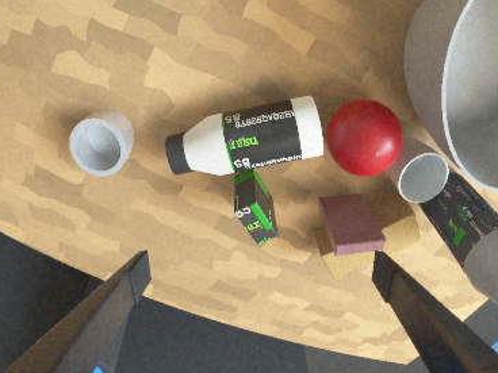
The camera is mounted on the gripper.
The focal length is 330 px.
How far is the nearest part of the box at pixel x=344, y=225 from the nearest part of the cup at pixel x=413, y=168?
1.1 in
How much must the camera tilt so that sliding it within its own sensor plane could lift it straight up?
59°
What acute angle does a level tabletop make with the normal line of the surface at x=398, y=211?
1°
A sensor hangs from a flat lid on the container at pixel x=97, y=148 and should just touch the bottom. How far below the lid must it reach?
0.9 in
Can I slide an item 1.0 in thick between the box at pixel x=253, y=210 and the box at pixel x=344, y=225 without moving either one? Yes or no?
Yes
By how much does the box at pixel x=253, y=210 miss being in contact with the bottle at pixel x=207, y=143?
0.5 in
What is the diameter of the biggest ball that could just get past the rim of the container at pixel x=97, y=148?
1.5 in
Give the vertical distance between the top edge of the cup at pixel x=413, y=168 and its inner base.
1.5 in
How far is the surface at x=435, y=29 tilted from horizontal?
88°
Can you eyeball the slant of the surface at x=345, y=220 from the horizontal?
90°
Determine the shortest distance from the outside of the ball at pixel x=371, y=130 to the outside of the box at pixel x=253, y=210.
2.4 in
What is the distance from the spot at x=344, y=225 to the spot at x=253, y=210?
3.0 in
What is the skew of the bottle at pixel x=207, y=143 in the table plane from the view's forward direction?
80°
